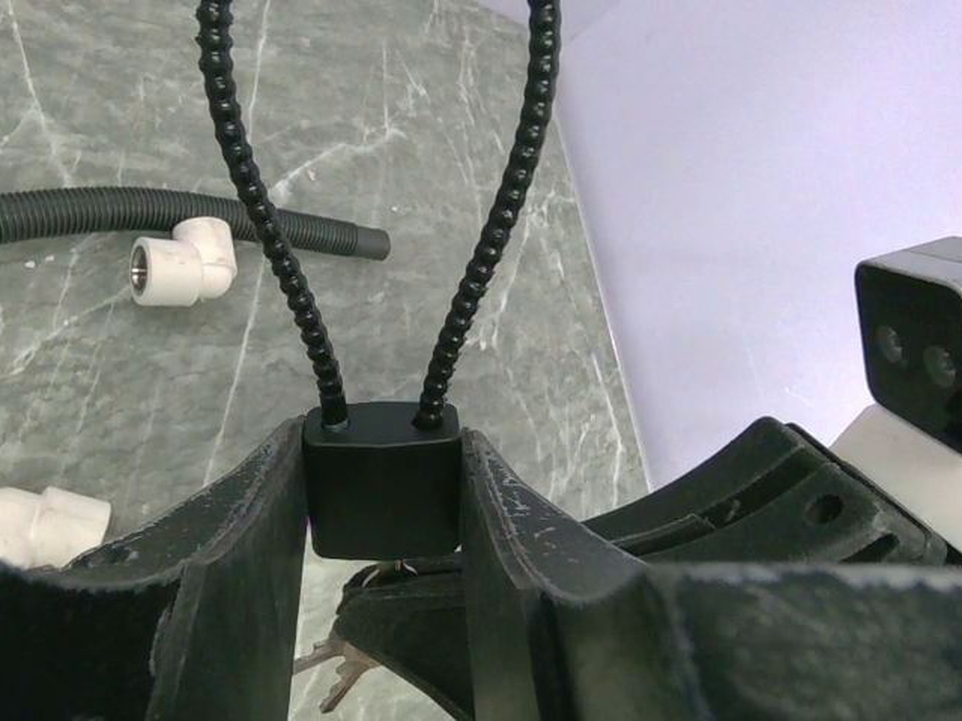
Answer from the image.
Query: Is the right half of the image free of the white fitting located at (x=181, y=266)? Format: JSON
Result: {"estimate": "yes"}
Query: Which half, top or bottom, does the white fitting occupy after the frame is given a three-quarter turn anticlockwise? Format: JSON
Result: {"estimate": "top"}
